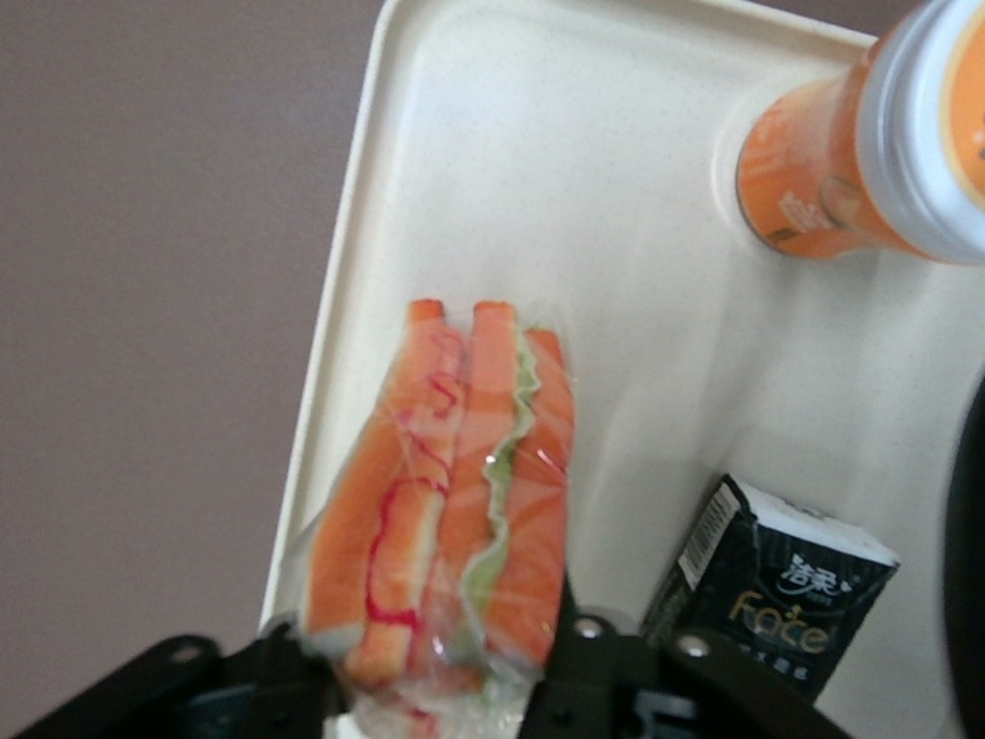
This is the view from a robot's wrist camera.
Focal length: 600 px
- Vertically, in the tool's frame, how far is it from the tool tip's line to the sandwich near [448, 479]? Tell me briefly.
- Move 3.7 centimeters up.
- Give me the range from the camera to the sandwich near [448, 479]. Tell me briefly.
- It's 11.6 centimeters away.
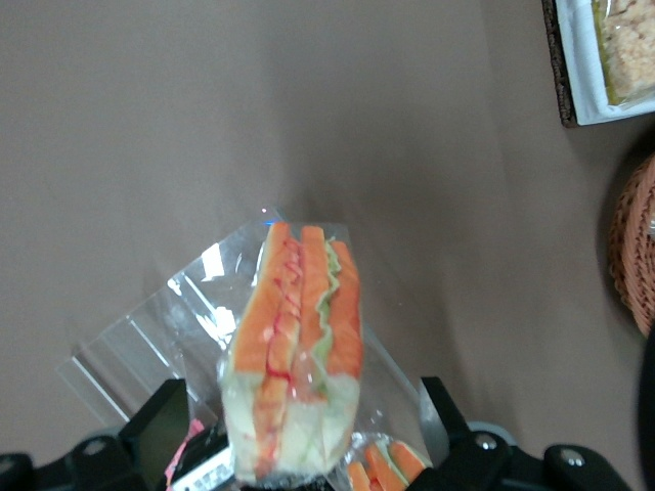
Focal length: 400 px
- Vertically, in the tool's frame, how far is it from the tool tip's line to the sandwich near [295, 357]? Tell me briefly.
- Move 1.7 centimeters up.
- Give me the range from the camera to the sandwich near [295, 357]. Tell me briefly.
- It's 13.7 centimeters away.
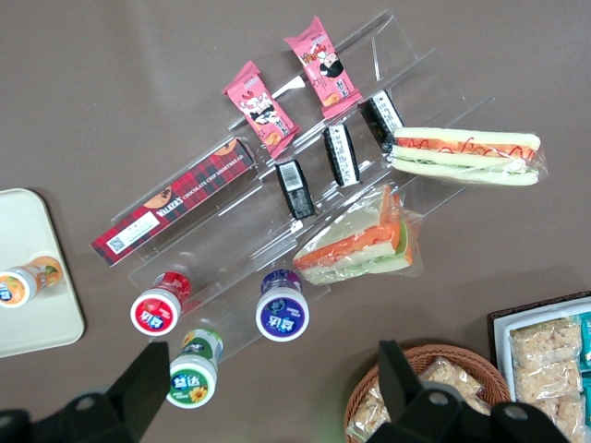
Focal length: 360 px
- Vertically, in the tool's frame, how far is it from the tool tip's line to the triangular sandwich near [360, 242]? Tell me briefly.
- Move 0.7 centimeters up.
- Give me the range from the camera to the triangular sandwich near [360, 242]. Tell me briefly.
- It's 35.5 centimeters away.
